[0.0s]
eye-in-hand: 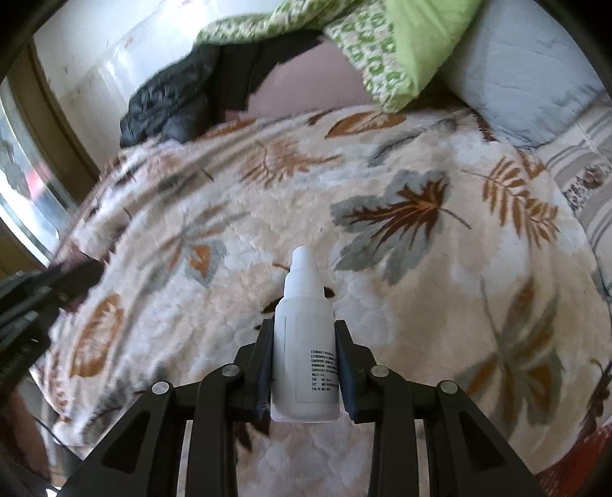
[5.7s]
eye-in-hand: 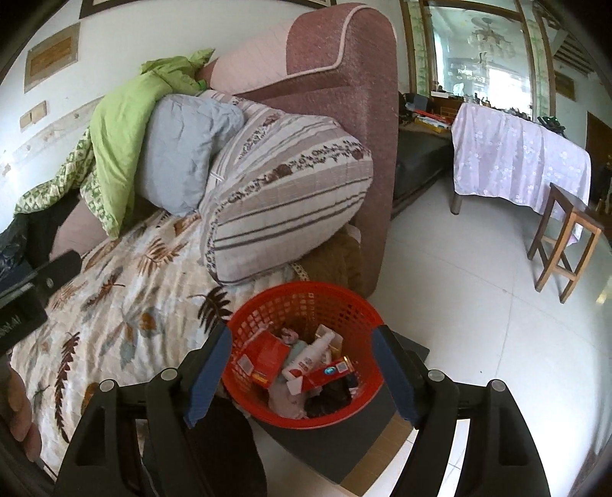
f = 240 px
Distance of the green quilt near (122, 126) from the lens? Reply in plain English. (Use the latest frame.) It's roughly 17.6 in from the lens.
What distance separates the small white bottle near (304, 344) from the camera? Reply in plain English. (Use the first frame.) About 3.6 in from the camera.
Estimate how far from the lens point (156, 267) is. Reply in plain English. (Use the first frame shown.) Roughly 10.1 in from the viewpoint.
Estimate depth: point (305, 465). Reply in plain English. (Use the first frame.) The camera is 4.2 in from point (305, 465).
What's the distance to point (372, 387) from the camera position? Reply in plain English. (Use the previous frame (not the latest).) Approximately 2.8 in.
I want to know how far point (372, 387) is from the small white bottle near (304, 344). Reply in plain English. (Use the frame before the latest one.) I get 1.3 in.
